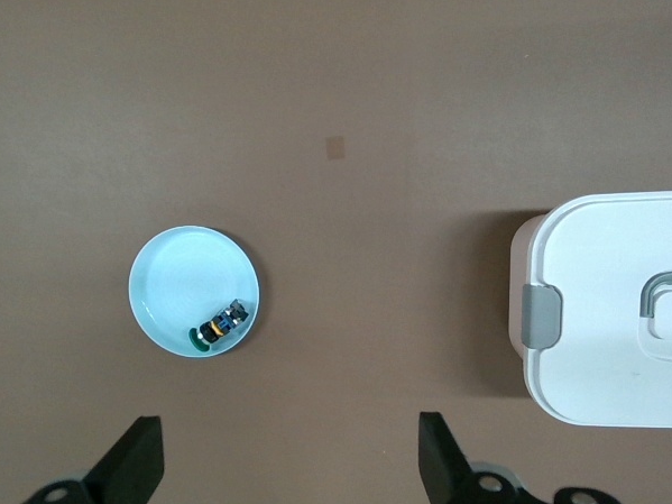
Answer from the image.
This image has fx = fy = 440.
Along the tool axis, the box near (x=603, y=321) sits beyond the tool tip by 26.2 centimetres.
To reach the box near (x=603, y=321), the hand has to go right.
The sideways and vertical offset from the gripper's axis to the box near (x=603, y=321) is 28.9 centimetres right and 2.3 centimetres down.
